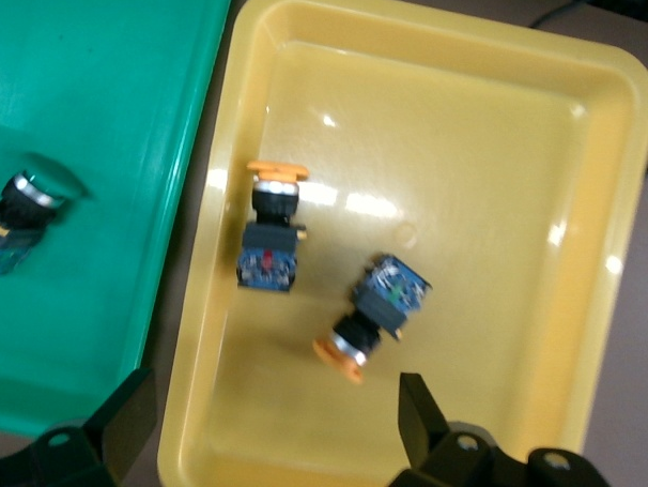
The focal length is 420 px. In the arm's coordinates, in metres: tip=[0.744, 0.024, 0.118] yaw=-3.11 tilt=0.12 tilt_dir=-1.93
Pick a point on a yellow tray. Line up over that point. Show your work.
Yellow tray: at (562, 167)
Going straight down, the gripper lands at: (283, 318)
Error right in the image ≈ 0.194 m
Error up in the image ≈ 0.100 m
Image right, in the arm's axes = (cos(yaw), sin(yaw)) = (cos(-3.11), sin(-3.11)) = (-1.000, -0.032)
Image up, in the arm's axes = (-sin(yaw), cos(yaw)) = (0.032, -1.000)
Move = error right · image right + error up · image up = 0.194 · (-1.000, -0.032) + 0.100 · (0.032, -1.000) = (-0.191, -0.106) m
New position = tip + move = (0.744, 0.024) + (-0.191, -0.106) = (0.553, -0.082) m
Distance to move = √((-0.191)² + (-0.106)²) = 0.218 m
Already lined up (within 0.02 m)? 0.218 ≥ 0.02, so no
